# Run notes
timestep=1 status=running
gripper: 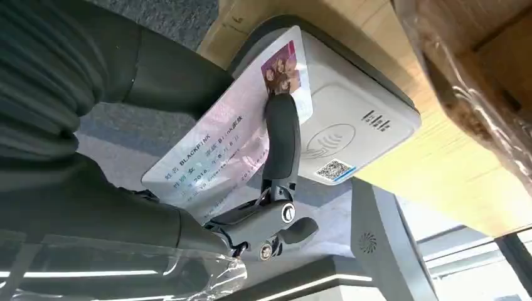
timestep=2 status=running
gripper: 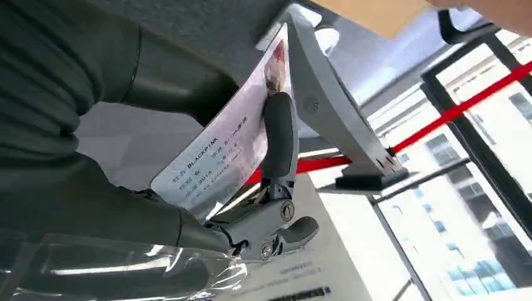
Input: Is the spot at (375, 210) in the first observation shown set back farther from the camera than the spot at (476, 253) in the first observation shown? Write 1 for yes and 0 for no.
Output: 0
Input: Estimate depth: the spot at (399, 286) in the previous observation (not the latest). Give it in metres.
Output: 1.05 m
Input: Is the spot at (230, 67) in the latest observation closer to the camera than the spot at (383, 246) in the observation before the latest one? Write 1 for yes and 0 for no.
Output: 0
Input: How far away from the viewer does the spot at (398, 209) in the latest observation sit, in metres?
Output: 3.53 m
